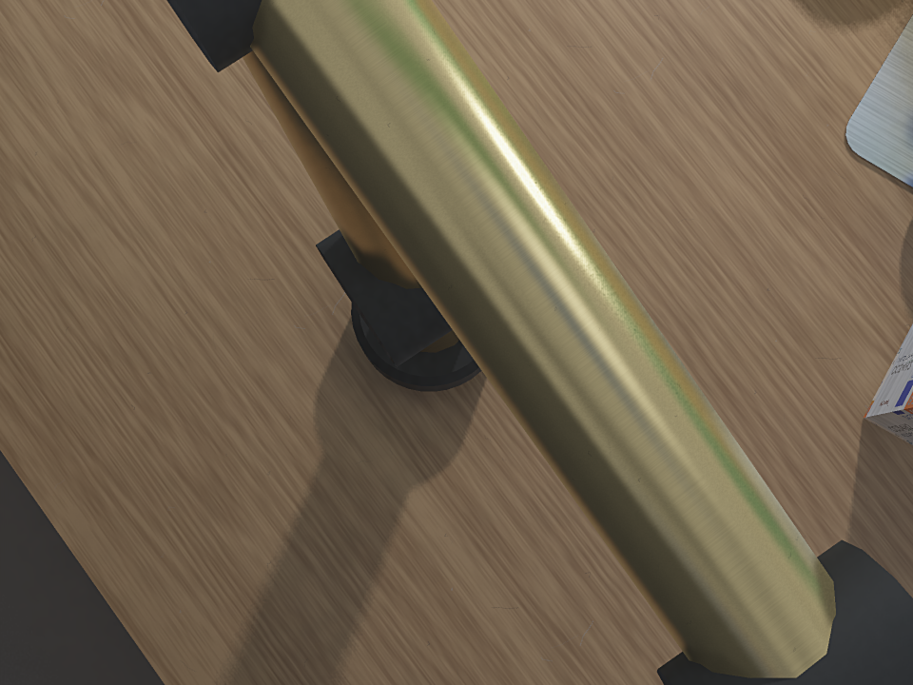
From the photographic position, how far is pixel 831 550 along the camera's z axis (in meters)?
0.312

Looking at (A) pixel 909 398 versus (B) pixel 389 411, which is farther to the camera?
(B) pixel 389 411

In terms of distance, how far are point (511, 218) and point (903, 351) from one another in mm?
360

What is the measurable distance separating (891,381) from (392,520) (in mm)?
242

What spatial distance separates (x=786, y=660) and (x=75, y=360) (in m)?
0.398

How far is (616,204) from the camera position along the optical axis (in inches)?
23.27

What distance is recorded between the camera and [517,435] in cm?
57.6

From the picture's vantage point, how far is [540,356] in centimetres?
27.8

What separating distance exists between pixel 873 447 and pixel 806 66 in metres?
0.190

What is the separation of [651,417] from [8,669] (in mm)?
261

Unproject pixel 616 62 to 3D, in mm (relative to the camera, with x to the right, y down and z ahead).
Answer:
(79, -138, 600)

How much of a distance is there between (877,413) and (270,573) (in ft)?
0.953

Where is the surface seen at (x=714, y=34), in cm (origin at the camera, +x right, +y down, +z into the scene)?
(12.8, -15.3, 60.2)

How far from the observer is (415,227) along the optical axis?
0.910ft

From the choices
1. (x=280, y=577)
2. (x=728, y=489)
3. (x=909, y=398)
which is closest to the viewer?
(x=728, y=489)

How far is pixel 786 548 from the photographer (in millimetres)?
289

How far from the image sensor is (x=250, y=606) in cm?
56.6

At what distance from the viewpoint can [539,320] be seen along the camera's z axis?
0.903ft

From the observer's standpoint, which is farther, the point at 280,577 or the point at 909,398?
the point at 280,577

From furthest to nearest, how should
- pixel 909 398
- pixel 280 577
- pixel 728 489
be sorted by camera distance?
pixel 280 577, pixel 909 398, pixel 728 489

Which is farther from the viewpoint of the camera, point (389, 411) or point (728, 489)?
point (389, 411)

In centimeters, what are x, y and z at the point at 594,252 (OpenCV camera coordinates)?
(3.2, -2.1, 28.4)

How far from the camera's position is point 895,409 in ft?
1.758
